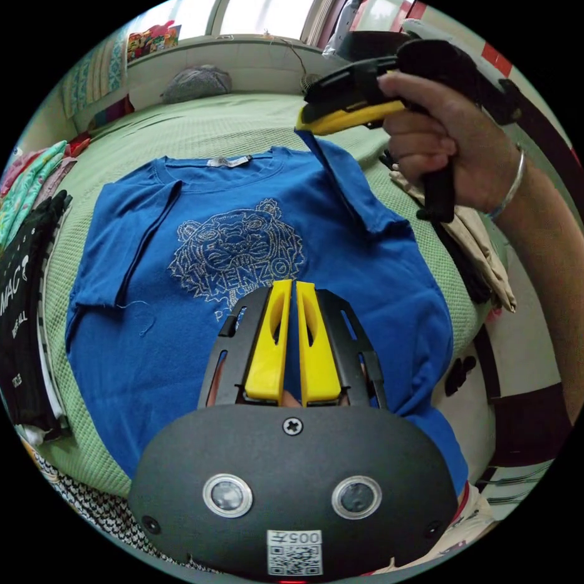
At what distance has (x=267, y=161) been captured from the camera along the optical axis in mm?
263

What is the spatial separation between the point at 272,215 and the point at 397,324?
0.20 meters

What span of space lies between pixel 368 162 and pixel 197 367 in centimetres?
48.2

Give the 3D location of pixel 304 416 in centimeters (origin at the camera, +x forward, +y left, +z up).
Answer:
(4.9, -0.4, -4.1)

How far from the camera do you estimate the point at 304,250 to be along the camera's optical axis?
0.20m

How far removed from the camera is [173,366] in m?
0.13

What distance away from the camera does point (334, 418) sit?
0.05m

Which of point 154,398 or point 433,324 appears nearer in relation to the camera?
point 154,398

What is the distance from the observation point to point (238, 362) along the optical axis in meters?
0.07

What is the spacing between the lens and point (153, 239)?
164 mm

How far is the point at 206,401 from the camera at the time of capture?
0.193 feet

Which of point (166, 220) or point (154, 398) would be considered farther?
point (166, 220)

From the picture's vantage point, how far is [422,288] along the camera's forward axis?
208 millimetres

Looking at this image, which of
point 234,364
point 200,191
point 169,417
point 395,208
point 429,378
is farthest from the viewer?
point 395,208

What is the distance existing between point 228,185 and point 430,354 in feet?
1.19

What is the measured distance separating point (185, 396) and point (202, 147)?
1.350 ft

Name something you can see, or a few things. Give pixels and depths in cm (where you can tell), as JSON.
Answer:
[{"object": "green bed", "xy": [232, 123]}, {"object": "blue t-shirt", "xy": [181, 314], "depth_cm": 14.8}]

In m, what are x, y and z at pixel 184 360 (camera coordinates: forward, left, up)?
(0.135, 0.097, -0.061)
